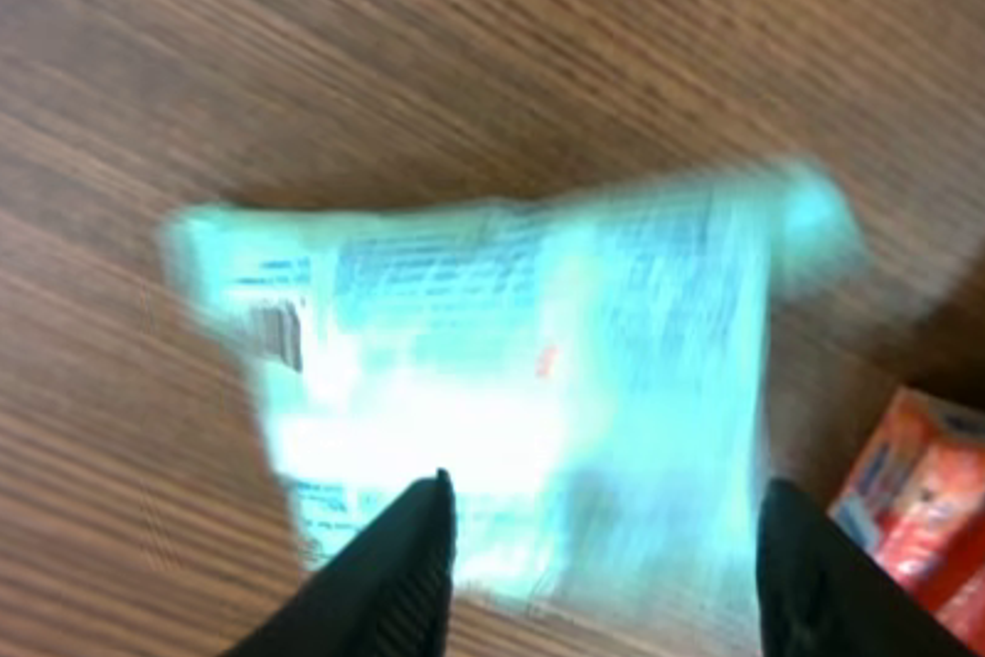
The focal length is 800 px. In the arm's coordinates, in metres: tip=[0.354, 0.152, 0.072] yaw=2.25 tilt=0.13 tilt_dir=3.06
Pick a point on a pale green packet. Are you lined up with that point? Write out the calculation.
Pale green packet: pixel (506, 340)
Where the gripper would land: (576, 292)
Error right in the image ≈ -0.014 m
Error up in the image ≈ -0.009 m
Image right, in the arm's axes = (cos(yaw), sin(yaw)) = (cos(2.25), sin(2.25)) = (-0.628, 0.778)
Image up, in the arm's axes = (-sin(yaw), cos(yaw)) = (-0.778, -0.628)
Move = error right × image right + error up × image up = -0.014 × (-0.628, 0.778) + (-0.009) × (-0.778, -0.628) = (0.016, -0.005) m
Goal = tip + move = (0.354, 0.152) + (0.016, -0.005) = (0.370, 0.147) m
Distance to move = √(0.016² + (-0.005)²) = 0.017 m
Lined up (within 0.02 m)? 0.017 < 0.02, so yes
